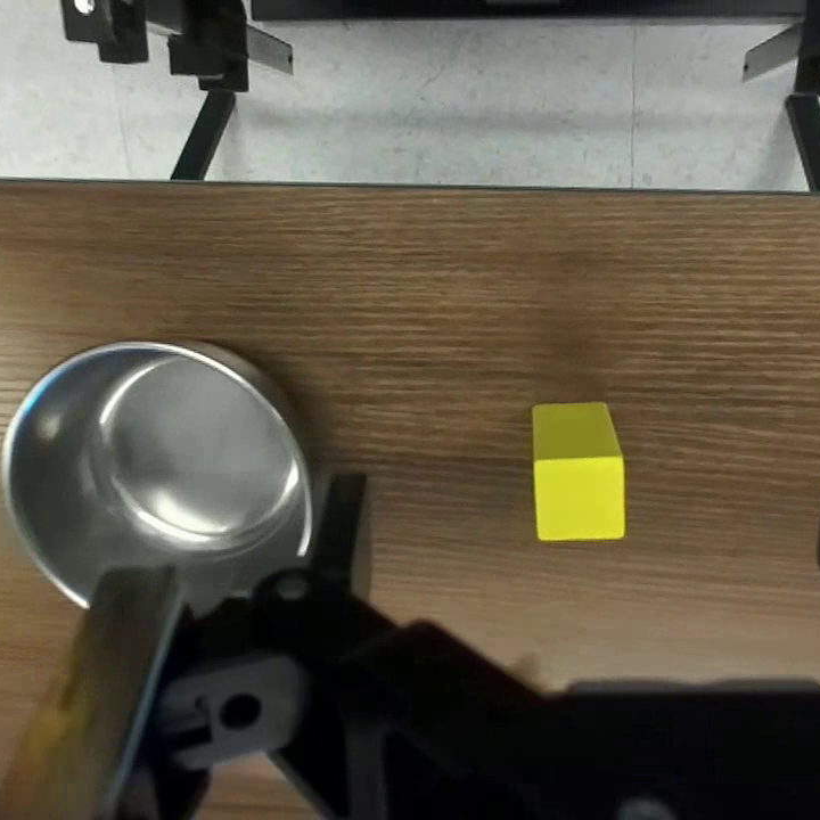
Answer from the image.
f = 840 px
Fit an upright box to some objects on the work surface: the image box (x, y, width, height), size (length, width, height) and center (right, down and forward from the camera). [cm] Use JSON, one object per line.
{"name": "yellow block", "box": [532, 402, 93, 139], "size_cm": [3.2, 2.9, 6.4], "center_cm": [6.1, 1.9, 30.4]}

